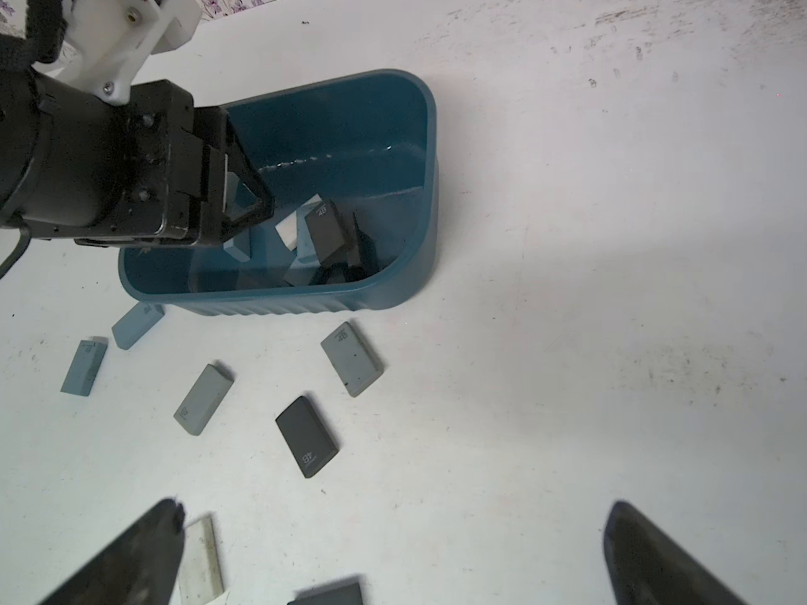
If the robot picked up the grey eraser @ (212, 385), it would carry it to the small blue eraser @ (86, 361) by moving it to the left in the frame.
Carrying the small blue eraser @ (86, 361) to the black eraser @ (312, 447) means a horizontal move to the right in the frame.
